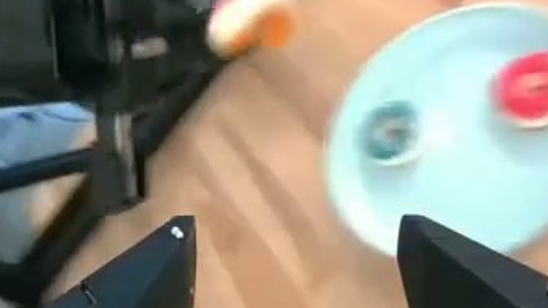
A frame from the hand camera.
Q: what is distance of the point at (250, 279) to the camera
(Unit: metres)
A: approx. 0.427 m
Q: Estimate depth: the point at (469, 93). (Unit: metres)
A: approx. 0.356 m
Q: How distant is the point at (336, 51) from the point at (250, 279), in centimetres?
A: approx. 21.0 cm
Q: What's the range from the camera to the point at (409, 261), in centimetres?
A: approx. 10.1 cm
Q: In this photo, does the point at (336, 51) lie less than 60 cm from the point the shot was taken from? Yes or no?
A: yes
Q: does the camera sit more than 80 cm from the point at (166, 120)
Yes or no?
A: no
